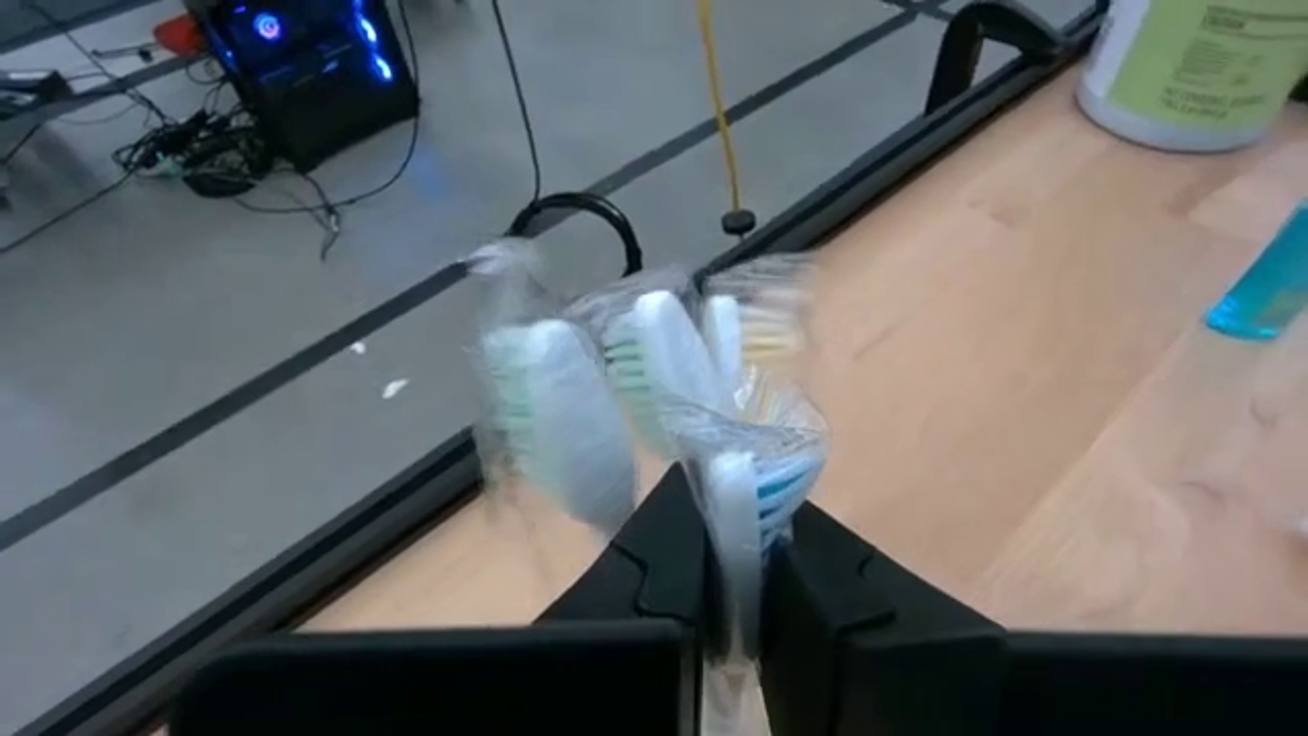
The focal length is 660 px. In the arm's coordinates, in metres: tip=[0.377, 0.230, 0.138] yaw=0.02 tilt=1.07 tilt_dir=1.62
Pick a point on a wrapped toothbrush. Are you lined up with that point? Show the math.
Wrapped toothbrush: pixel (730, 510)
Spot straight below the gripper: (720, 489)
Gap right in the picture ~ 0.000 m
Gap up in the picture ~ -0.019 m
Picture right, in the arm's axes = (cos(yaw), sin(yaw)) = (cos(0.02), sin(0.02)) = (1.000, 0.020)
Picture up, in the arm's axes = (-sin(yaw), cos(yaw)) = (-0.020, 1.000)
Move = gap right * picture right + gap up * picture up = 0.000 * (1.000, 0.020) + (-0.019) * (-0.020, 1.000) = (0.000, -0.019) m
Goal = tip + move = (0.377, 0.230) + (0.000, -0.019) = (0.377, 0.211) m
Length of the move = sqrt(0.000**2 + (-0.019)**2) = 0.019 m
Lined up (within 0.02 m)? 0.019 < 0.02, so yes
